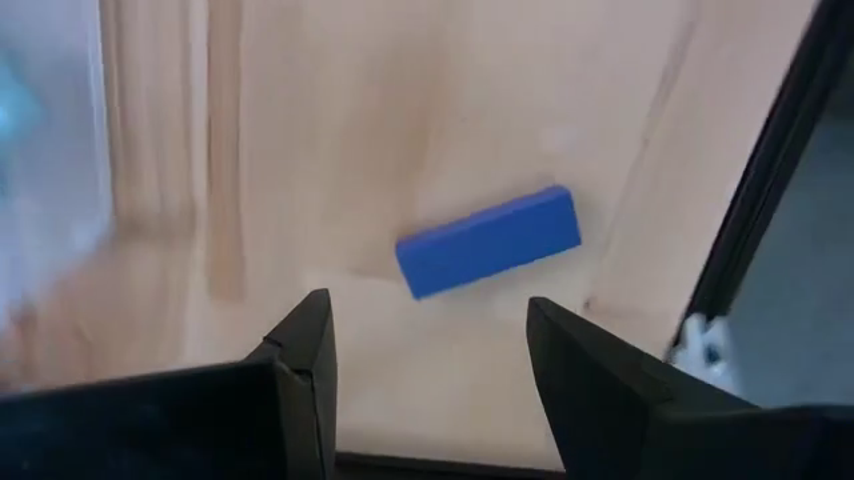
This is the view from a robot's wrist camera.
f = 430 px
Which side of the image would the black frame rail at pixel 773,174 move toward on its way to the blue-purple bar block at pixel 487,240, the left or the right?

left

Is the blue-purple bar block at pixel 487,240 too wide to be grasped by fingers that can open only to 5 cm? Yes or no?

no

